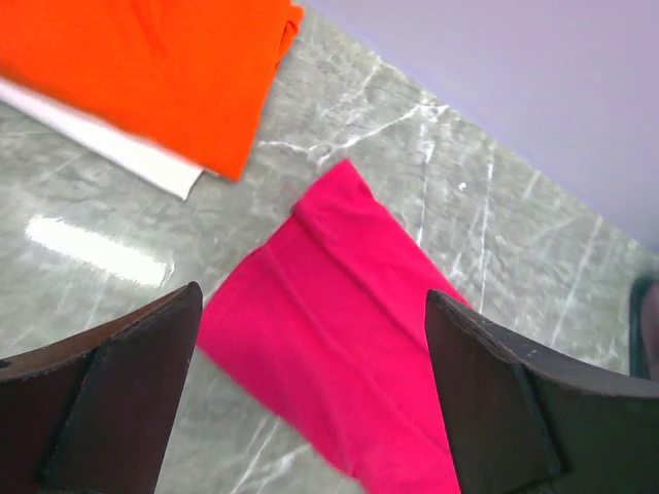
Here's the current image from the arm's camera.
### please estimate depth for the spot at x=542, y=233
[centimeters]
The spot at x=542, y=233 sits about 55.6 cm away.

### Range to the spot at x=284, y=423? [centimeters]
Somewhere near 37.2 cm.

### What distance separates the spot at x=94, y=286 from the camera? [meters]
That's 0.318 m.

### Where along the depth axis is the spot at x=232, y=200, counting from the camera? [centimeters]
It's about 37.3 cm away.

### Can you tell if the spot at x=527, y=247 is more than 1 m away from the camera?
no

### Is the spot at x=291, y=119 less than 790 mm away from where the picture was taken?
yes

